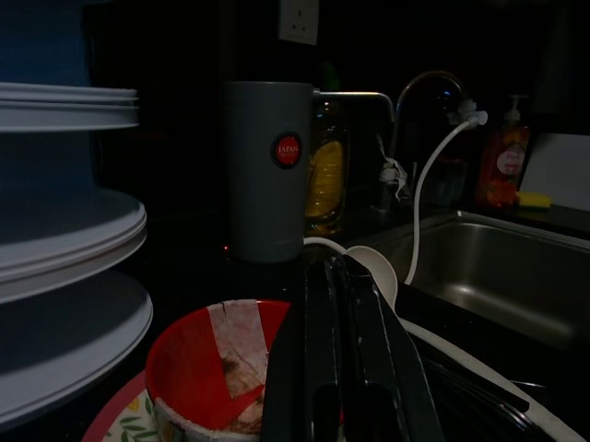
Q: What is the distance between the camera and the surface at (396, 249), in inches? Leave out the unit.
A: 29.9
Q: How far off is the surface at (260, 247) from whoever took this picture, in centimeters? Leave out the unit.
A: 50.4
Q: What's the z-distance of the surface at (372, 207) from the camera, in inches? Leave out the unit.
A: 31.5
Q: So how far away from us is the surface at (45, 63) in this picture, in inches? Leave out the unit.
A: 13.5
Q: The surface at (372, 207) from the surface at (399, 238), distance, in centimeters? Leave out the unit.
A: 8.8
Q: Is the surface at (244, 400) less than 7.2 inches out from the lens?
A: no
